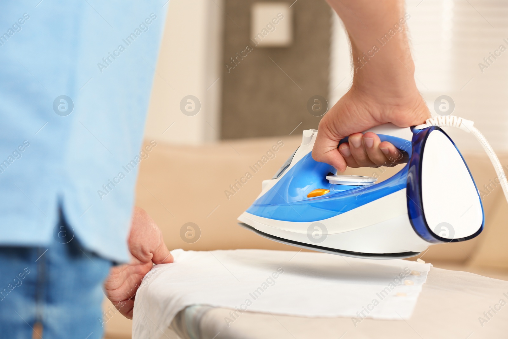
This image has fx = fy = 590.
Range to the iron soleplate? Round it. About 26 in.
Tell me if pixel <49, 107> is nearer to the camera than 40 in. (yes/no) Yes.
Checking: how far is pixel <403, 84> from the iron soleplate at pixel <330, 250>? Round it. About 8 in.
